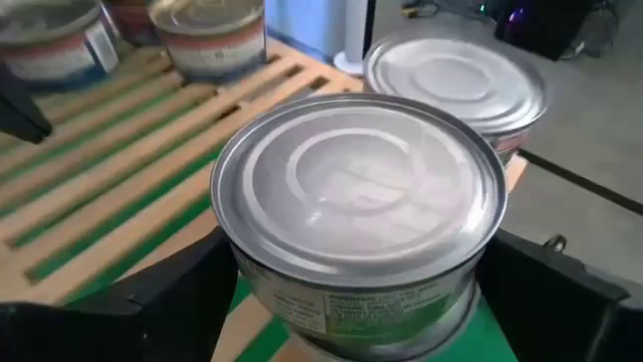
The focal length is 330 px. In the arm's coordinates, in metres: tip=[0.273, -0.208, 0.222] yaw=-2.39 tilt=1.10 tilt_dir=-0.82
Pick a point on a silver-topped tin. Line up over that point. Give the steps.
Silver-topped tin: at (358, 205)
Spot straight below the gripper: (357, 238)
Error right in the picture ≈ -0.002 m
Error up in the picture ≈ -0.006 m (measured in the arm's xy plane; from this camera angle, the point appears above the landing spot)
Picture right, in the arm's axes = (cos(yaw), sin(yaw)) = (cos(-2.39), sin(-2.39)) = (-0.731, -0.683)
Picture up, in the arm's axes = (-sin(yaw), cos(yaw)) = (0.683, -0.731)
Move = error right * picture right + error up * picture up = -0.002 * (-0.731, -0.683) + (-0.006) * (0.683, -0.731) = (-0.003, 0.006) m
New position = tip + move = (0.273, -0.208) + (-0.003, 0.006) = (0.270, -0.202) m
Distance to move = sqrt((-0.003)^2 + 0.006^2) = 0.007 m
Lined up already (within 0.02 m)? 0.007 < 0.02, so yes
